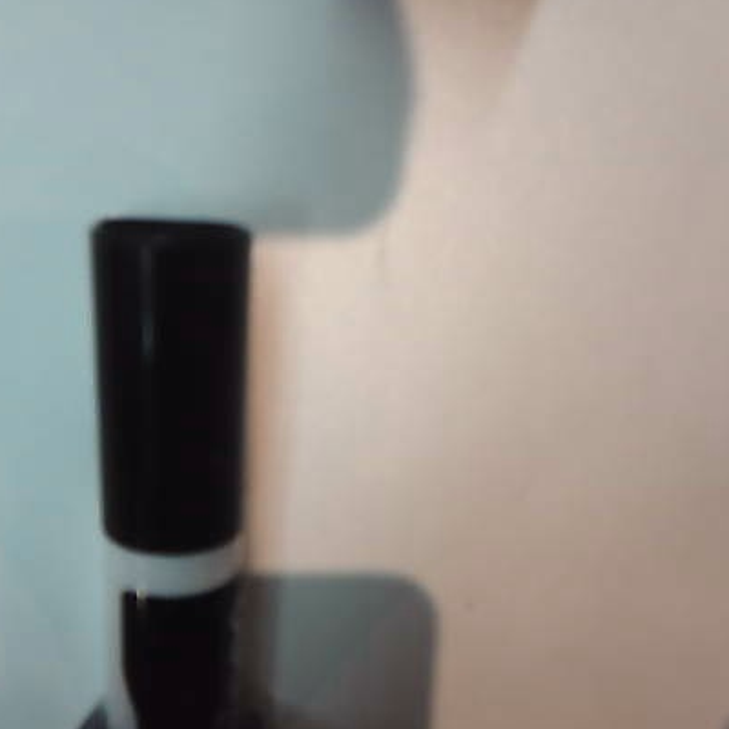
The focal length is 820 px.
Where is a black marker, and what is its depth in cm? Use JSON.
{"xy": [168, 277], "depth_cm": 7.2}
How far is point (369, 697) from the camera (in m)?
0.10
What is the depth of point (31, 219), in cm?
8.6
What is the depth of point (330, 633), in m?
0.10
